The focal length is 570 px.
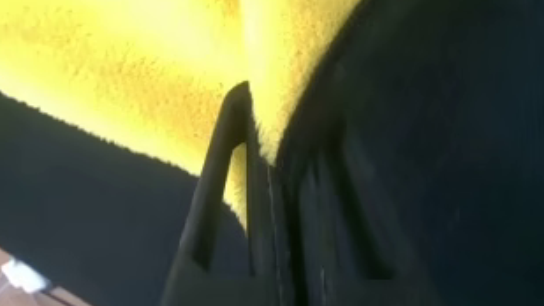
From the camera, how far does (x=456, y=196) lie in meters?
0.219

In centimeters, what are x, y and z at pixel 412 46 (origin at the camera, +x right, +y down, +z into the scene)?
(4.9, -3.7, 20.1)

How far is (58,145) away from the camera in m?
0.266

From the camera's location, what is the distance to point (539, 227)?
216 millimetres

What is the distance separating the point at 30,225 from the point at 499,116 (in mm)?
230

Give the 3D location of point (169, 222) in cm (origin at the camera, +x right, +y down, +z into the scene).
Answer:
(-4.8, 3.2, 26.5)

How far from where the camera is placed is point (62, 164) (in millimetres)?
270

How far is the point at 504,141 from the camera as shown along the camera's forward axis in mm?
206

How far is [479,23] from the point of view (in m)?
0.192

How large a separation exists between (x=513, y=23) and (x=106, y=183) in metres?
0.184

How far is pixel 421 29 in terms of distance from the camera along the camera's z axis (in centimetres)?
19.8

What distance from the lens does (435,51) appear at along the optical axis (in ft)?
0.655

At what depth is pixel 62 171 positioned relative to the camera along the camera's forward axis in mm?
272

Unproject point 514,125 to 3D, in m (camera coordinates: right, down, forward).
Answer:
(0.083, -0.010, 0.203)
